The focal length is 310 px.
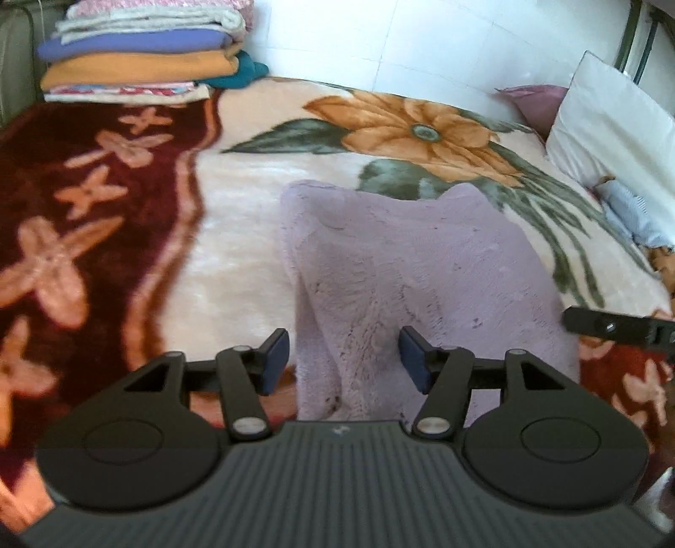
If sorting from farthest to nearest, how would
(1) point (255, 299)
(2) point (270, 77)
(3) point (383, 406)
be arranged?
1. (2) point (270, 77)
2. (1) point (255, 299)
3. (3) point (383, 406)

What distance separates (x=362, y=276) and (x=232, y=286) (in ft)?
0.346

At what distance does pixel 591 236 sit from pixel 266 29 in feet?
2.911

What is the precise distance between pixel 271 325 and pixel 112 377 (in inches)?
4.68

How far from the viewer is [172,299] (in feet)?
0.680

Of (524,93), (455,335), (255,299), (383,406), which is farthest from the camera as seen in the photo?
(524,93)

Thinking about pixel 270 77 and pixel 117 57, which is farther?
pixel 270 77

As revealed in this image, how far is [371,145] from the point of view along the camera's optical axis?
548 mm

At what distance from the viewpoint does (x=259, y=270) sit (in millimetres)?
240

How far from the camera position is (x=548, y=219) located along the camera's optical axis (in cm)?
42.7

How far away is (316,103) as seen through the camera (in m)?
0.602

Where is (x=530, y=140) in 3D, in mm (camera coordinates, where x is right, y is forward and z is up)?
(574, 785, 365)

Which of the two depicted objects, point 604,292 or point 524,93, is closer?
point 604,292

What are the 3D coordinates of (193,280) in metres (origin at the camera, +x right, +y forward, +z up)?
(-0.116, 0.225, -0.016)

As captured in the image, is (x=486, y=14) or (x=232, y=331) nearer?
(x=232, y=331)

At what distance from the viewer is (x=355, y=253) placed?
19.1cm

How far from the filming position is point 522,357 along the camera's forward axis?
0.279 ft

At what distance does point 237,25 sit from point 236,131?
0.771 ft

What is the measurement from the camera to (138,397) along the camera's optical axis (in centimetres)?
6.1

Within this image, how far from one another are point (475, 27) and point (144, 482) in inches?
43.72

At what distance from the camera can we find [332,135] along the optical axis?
1.770ft

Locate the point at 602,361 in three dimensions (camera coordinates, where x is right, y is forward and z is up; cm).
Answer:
(32.6, 27.5, -12.7)

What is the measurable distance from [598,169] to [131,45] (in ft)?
3.811
